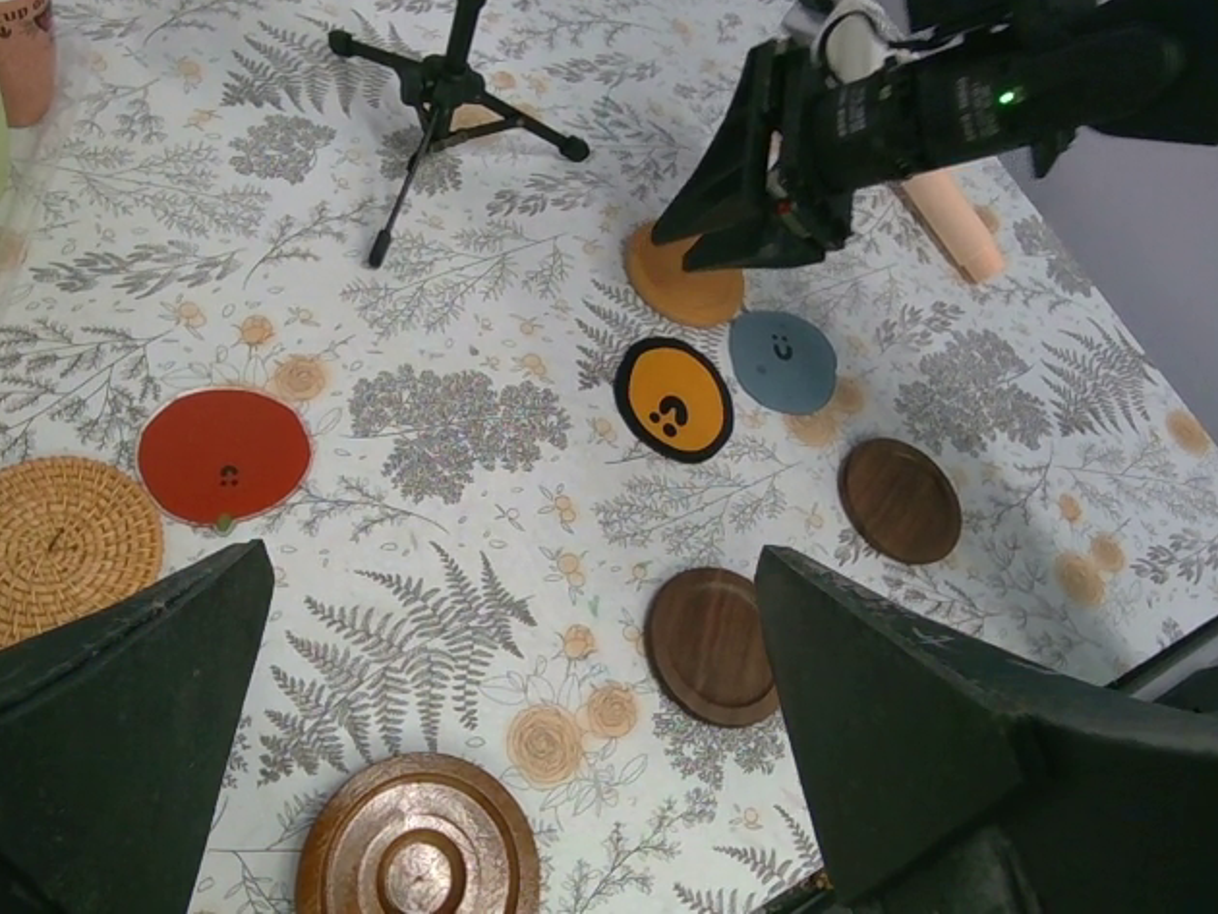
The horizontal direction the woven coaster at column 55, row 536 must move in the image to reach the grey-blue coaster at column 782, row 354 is right.
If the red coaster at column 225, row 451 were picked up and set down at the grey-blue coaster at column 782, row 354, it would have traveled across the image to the right.
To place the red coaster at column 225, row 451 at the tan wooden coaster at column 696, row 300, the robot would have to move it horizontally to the right in the image.
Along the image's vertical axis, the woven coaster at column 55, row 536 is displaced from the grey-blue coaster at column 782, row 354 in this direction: down.
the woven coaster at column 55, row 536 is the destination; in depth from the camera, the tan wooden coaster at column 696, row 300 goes closer
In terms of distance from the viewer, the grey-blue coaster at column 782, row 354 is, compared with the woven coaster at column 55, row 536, farther.
